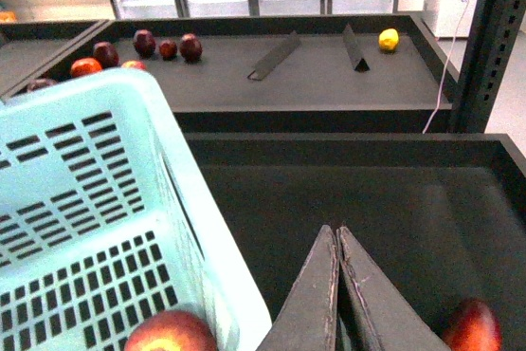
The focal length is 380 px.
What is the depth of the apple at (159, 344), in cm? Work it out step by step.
Real size ~ 7.2 cm
Endpoints: (126, 344), (216, 344)
Apparent size = 216 - 126 = 90 px
Depth = focal length * real size / apparent size = 380 * 7.2 / 90 = 30.4 cm
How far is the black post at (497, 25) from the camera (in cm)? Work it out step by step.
Real size ~ 7.7 cm
Endpoints: (474, 17), (517, 32)
Apparent size = sqrt((517 - 474)**2 + (32 - 17)**2) = 46 px
Depth = focal length * real size / apparent size = 380 * 7.7 / 46 = 63.6 cm
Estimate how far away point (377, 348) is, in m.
0.063
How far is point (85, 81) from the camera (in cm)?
32.1
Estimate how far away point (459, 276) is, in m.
0.577
